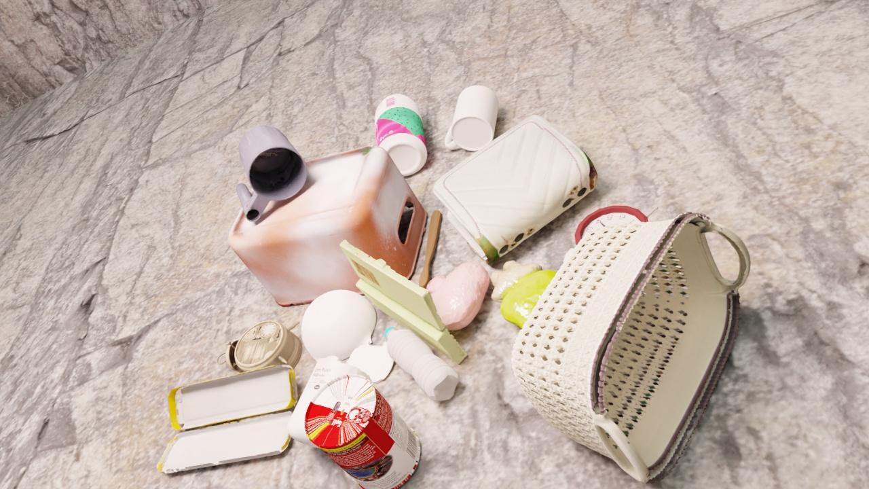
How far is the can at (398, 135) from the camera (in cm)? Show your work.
Edges: (390, 95), (408, 176)
Actual span ≈ 15.3 cm
Apparent span = √((408 - 390)² + (176 - 95)²) = 83 px
Focal length ≈ 620 px
Depth = focal length · actual span / apparent span = 620 · 15.3 / 83 = 114.3 cm
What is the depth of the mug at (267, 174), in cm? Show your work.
Edges: (256, 126), (256, 221)
Actual span ≈ 14.1 cm
Apparent span = 221 - 126 = 95 px
Depth = focal length · actual span / apparent span = 620 · 14.1 / 95 = 92.0 cm
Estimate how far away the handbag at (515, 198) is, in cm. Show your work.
Edges: (456, 229), (575, 143)
Actual span ≈ 21.0 cm
Apparent span = √((575 - 456)² + (229 - 143)²) = 147 px
Depth = focal length · actual span / apparent span = 620 · 21.0 / 147 = 88.6 cm
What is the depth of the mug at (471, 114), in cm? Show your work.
Edges: (486, 86), (465, 150)
Actual span ≈ 11.8 cm
Apparent span = √((486 - 465)² + (150 - 86)²) = 67 px
Depth = focal length · actual span / apparent span = 620 · 11.8 / 67 = 109.2 cm
